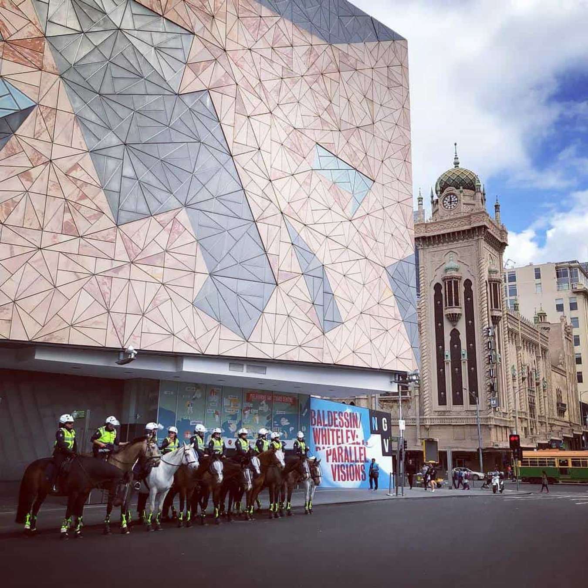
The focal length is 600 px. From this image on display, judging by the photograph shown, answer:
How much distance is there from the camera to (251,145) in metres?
31.4

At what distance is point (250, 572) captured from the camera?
9609mm

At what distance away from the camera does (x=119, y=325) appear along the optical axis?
83.9 ft

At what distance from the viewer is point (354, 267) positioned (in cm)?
3472

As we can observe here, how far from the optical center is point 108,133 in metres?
26.8

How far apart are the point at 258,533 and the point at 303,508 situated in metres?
9.20

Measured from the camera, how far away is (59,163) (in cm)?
2531

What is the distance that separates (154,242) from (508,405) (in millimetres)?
61317

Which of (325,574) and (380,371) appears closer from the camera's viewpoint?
(325,574)

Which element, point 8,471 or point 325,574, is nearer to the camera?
point 325,574

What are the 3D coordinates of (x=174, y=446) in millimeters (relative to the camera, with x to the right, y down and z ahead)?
(-3541, 4509, 17875)

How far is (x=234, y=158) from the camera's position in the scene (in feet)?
100.0

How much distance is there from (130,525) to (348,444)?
985 inches

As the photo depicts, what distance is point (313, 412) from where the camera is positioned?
37.6 m

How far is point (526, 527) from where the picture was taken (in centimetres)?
1706

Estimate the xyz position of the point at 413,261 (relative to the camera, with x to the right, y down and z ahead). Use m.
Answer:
(7.64, -2.08, 38.72)

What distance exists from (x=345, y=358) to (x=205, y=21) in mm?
18776

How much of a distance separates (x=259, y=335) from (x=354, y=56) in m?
19.5

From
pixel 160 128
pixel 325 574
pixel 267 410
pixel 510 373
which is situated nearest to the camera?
pixel 325 574

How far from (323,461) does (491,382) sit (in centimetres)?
4090

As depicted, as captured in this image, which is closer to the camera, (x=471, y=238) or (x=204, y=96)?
(x=204, y=96)

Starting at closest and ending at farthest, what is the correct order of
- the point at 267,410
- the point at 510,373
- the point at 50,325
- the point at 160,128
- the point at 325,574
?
the point at 325,574 → the point at 50,325 → the point at 160,128 → the point at 267,410 → the point at 510,373

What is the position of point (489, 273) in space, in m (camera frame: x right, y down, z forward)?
(25.13, -2.60, 77.62)
